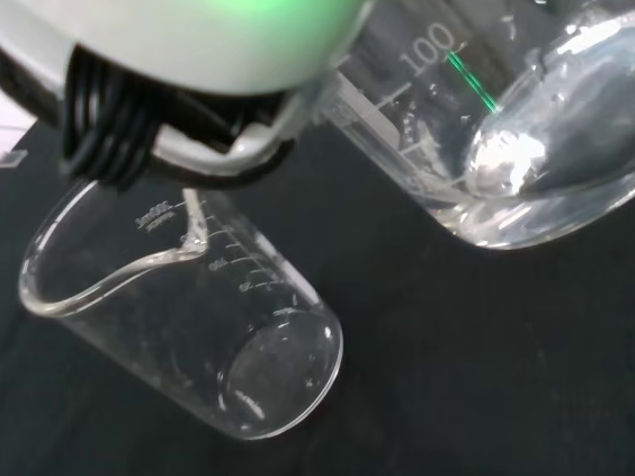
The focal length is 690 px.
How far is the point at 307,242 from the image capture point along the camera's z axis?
0.318 m

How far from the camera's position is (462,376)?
0.758 feet

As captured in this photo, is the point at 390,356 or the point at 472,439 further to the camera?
the point at 390,356

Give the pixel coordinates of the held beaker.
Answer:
(536, 105)

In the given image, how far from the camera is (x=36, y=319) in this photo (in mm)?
401

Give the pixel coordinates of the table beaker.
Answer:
(186,312)

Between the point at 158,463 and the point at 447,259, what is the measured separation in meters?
0.141

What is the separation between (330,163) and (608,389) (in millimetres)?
186

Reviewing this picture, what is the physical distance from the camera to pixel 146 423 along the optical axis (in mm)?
298

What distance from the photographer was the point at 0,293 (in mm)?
445

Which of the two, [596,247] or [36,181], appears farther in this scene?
[36,181]

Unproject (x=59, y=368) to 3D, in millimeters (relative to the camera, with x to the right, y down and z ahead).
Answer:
(-131, 67, 358)

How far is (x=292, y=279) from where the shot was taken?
0.282m

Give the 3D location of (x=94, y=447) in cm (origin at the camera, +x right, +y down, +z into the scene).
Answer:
(-9.7, 9.1, 30.6)

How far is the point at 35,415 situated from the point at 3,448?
0.067 feet

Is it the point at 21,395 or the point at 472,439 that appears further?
the point at 21,395

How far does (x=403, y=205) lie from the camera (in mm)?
300

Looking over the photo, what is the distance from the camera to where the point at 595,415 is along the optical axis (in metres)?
0.200

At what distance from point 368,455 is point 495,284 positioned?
75 millimetres
